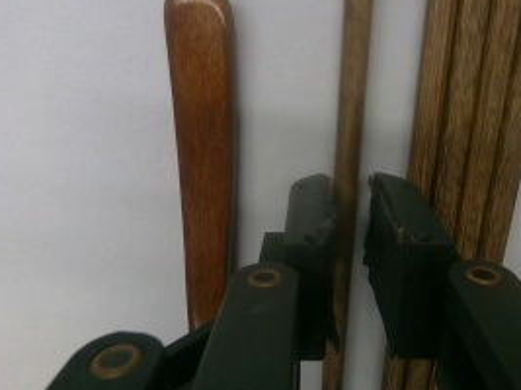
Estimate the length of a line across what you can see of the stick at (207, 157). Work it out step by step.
Physical span ≈ 1.3 cm
Opposite edges: (179, 160), (232, 156)
Span in pixels = √((232 - 179)² + (160 - 156)²) = 53 px
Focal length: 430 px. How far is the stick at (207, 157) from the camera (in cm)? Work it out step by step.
Distance = focal length · physical span / span in pixels = 430 · 1.3 / 53 = 10.5 cm
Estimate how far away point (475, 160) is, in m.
0.101
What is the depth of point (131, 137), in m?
0.112
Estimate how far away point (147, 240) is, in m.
0.117
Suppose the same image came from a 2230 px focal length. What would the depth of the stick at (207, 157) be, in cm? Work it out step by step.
Distance = focal length · physical span / span in pixels = 2230 · 1.3 / 53 = 54.7 cm
